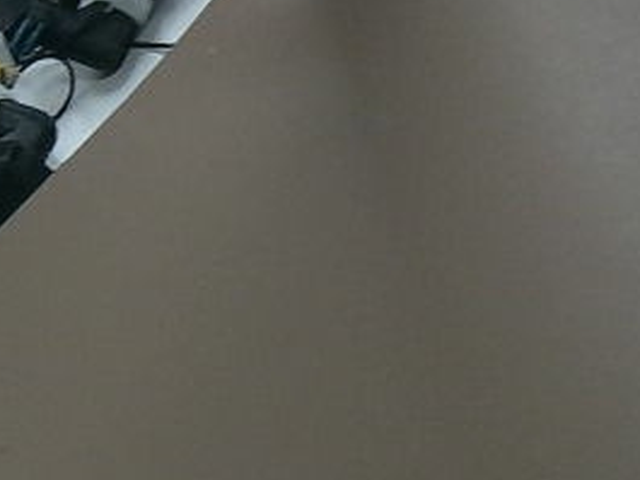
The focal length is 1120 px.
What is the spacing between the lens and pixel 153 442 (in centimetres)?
40.9

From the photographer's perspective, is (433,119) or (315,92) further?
(315,92)

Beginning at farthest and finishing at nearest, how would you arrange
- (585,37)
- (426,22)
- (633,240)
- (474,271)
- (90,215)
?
1. (90,215)
2. (426,22)
3. (585,37)
4. (474,271)
5. (633,240)

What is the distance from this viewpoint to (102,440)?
0.422 m

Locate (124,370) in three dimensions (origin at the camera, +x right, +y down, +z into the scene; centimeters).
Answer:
(-7.5, 5.0, 43.5)

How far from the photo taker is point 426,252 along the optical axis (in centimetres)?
38.9

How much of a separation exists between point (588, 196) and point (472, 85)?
0.072m

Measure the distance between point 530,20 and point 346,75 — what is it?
7.7cm

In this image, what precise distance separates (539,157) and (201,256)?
0.140 m

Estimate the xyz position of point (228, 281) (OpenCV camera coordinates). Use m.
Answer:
(-0.035, 0.016, 0.429)

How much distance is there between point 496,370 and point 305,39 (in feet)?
0.605

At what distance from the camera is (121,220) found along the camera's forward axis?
47.7 cm

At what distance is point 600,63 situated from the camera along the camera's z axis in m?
0.391

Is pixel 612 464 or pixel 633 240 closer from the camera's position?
pixel 612 464

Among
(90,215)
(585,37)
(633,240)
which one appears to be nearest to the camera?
(633,240)

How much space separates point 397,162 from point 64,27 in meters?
0.354

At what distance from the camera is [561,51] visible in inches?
15.83

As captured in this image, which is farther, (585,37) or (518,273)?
(585,37)

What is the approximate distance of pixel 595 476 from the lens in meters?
0.320

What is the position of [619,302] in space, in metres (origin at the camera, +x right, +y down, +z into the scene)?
(0.092, 0.019, 0.342)

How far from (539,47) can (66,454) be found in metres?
0.233

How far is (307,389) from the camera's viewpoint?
0.386 meters

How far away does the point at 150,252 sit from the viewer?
45.9 cm
